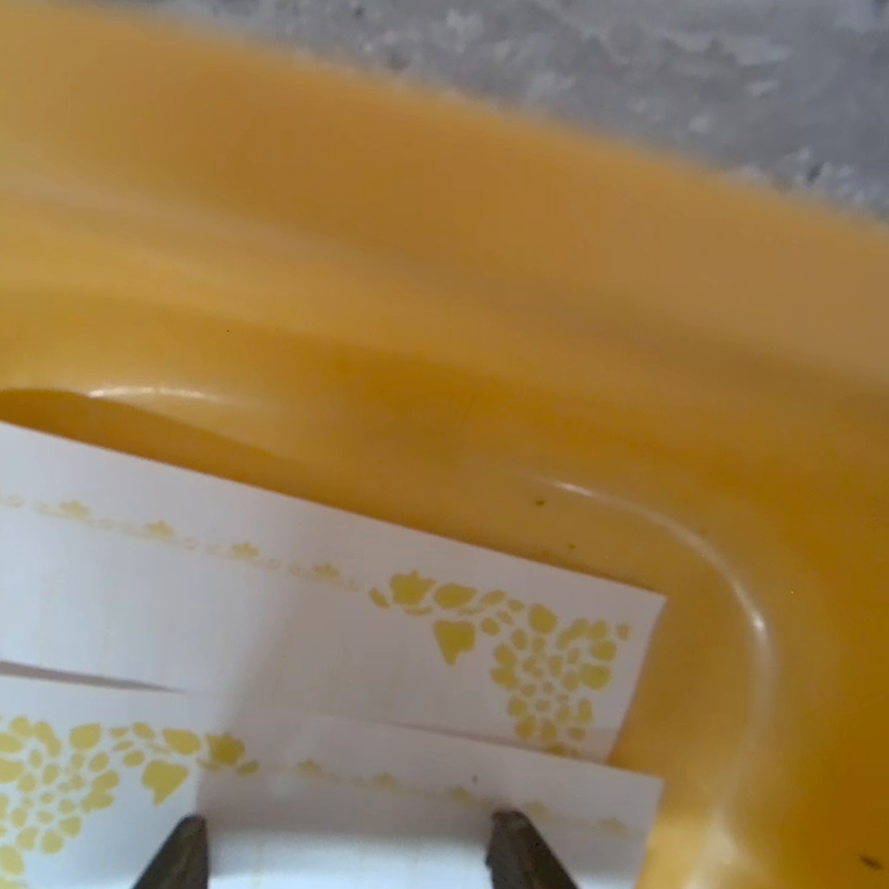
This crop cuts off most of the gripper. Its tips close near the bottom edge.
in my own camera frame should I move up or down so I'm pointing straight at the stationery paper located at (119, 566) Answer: up
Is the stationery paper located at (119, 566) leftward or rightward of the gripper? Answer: left
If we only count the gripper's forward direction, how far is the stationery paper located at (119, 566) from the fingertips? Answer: 0.9 cm
